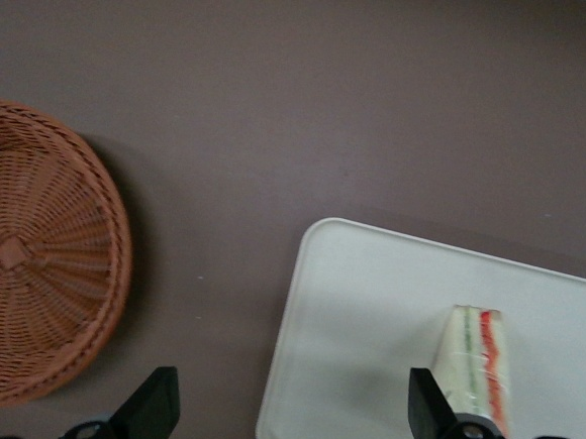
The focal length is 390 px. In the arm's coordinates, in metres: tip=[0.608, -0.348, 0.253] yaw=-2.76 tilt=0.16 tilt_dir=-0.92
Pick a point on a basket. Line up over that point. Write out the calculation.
Basket: at (66, 252)
Where the gripper would land: (323, 294)
Gap right in the picture ≈ -0.266 m
Gap up in the picture ≈ 0.049 m
Picture right, in the arm's axes = (cos(yaw), sin(yaw)) = (cos(-2.76), sin(-2.76)) = (-0.928, -0.372)
Picture up, in the arm's axes = (-sin(yaw), cos(yaw)) = (0.372, -0.928)
Move = gap right × picture right + gap up × picture up = -0.266 × (-0.928, -0.372) + 0.049 × (0.372, -0.928) = (0.265, 0.053) m
New position = tip + move = (0.608, -0.348) + (0.265, 0.053) = (0.873, -0.295) m
Length of the move = √(0.265² + 0.053²) = 0.270 m
Lined up before moving (within 0.02 m)? 0.270 ≥ 0.02, so no
